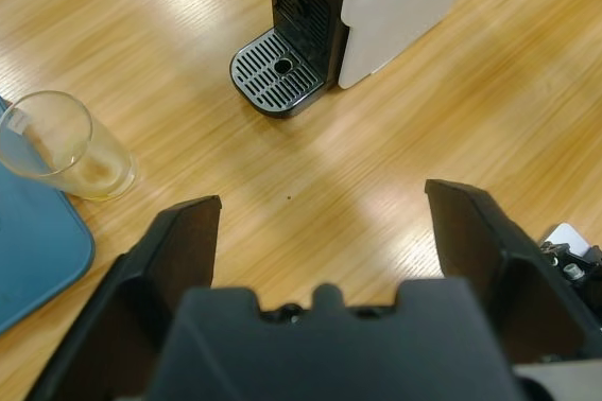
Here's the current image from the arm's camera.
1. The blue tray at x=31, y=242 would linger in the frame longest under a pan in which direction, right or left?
left
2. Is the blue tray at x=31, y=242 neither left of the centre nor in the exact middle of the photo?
no
